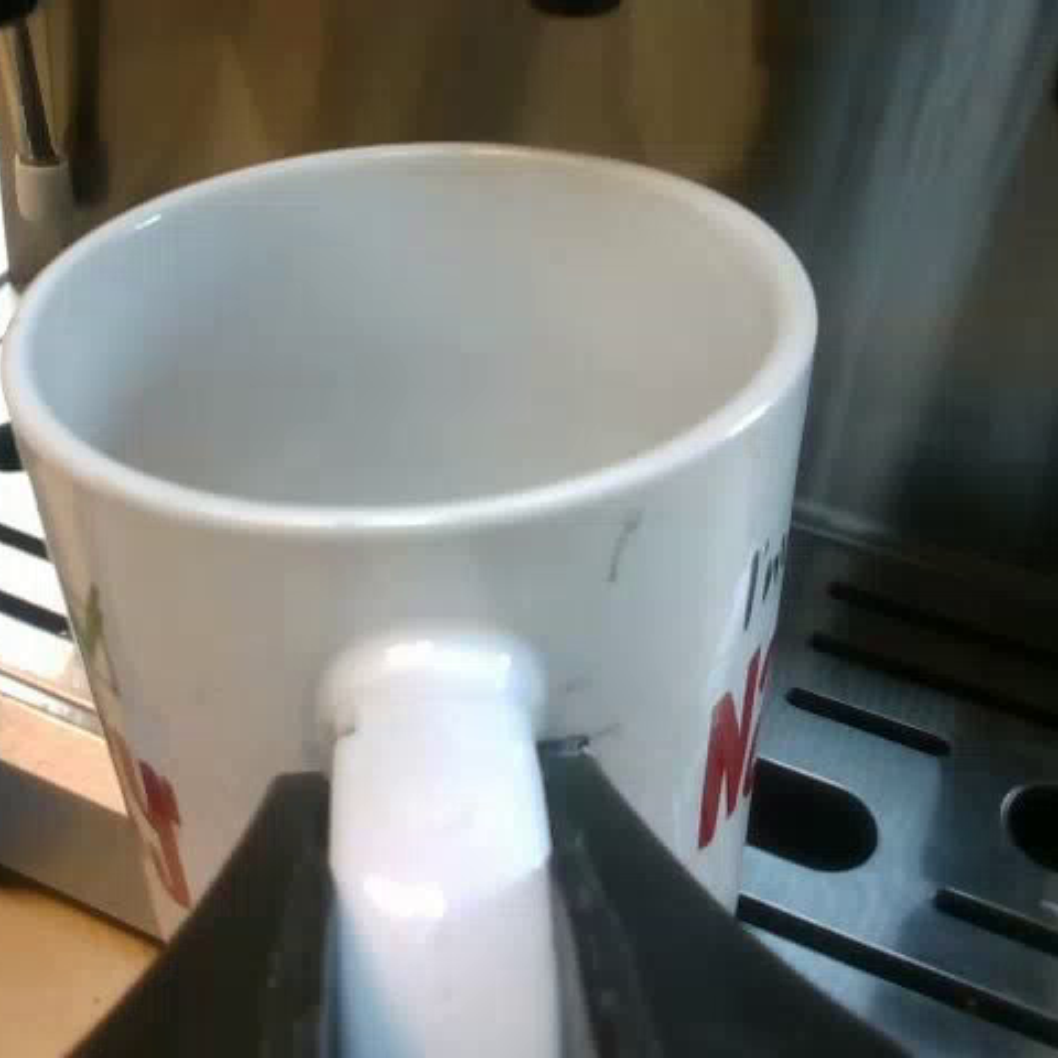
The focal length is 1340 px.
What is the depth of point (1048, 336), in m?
0.241
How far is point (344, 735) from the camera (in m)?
0.108
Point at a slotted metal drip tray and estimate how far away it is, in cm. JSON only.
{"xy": [922, 858], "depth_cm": 22.5}
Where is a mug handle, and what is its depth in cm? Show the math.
Position in the image: (441, 838)
Edges: (331, 850), (549, 840)
Size in the image = √((549 - 331)² + (850 - 840)²) = 218 px
Actual size ≈ 1.5 cm
Distance = focal length × actual size / size in the image = 1340 × 1.5 / 218 = 9.2 cm
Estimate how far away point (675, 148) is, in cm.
24.8
